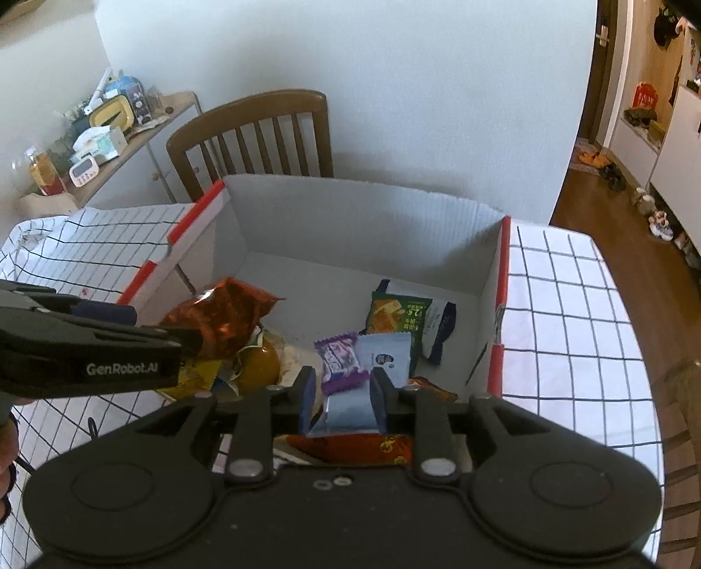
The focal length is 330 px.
How much is the distance from the box at pixel (359, 219) to the purple packet at pixel (340, 359), in centimeters?

approx. 14.4 cm

Depth ordering question: the point at (345, 166) in front of the purple packet at pixel (340, 359) relative to the camera?

nope

Distance from camera: which is greater, the point at (483, 215) or the point at (227, 208)?

the point at (227, 208)

Does the box at pixel (359, 219) fall at a range of less than 10 cm from the camera?

nope

